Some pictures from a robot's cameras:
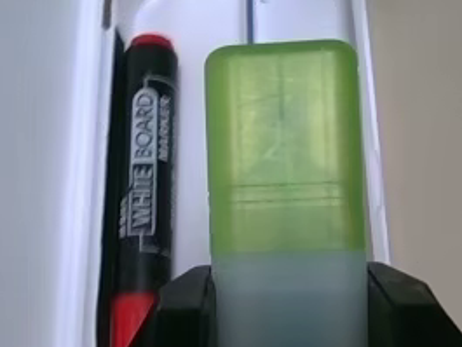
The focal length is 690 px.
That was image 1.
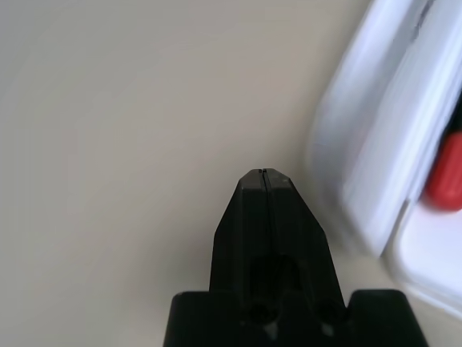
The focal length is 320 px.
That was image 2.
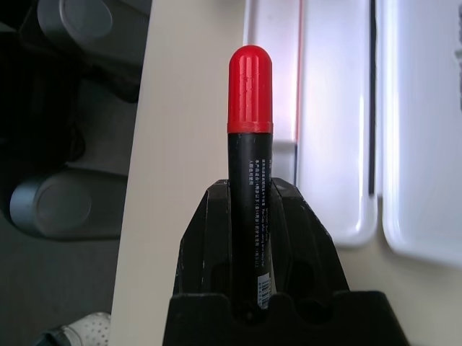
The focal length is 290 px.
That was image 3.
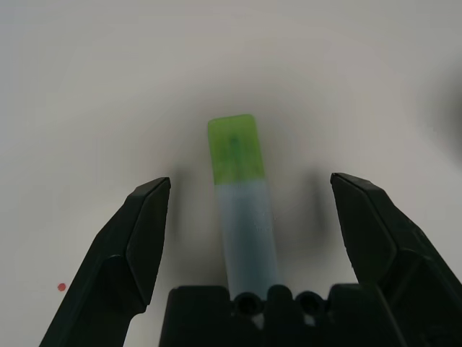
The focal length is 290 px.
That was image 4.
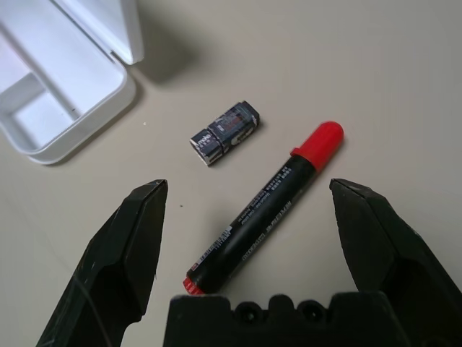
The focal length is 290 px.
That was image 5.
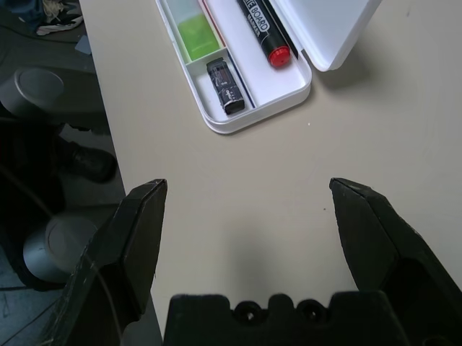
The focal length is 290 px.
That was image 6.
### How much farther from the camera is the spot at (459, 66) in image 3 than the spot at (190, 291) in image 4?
6.9 centimetres.

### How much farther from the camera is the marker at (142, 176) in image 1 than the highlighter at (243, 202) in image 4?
7.7 centimetres.

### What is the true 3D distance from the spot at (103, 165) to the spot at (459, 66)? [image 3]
99.4 centimetres.

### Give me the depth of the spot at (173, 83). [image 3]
19.8 centimetres.

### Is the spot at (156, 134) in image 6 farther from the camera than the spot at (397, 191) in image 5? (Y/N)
Y.

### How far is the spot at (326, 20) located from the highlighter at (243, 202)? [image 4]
11.6 centimetres.

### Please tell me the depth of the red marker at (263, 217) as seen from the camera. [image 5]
15.1 centimetres.

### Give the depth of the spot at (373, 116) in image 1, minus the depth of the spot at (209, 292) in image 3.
15.3 centimetres.

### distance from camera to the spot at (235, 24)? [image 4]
16.7 centimetres.

